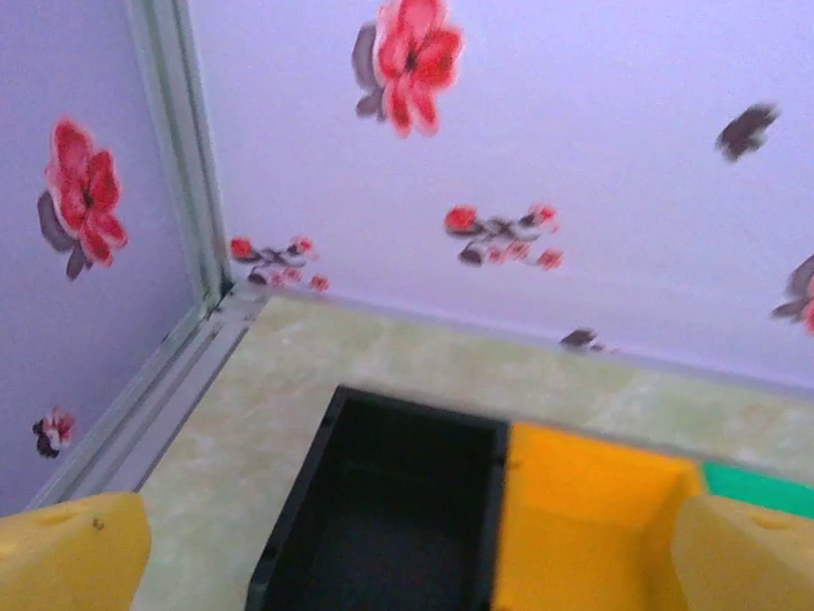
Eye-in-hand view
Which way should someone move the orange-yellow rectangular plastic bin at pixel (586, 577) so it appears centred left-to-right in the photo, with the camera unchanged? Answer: left
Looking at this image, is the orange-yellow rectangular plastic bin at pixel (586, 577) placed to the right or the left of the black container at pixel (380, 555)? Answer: right
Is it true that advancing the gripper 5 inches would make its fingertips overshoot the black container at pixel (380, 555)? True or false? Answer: false
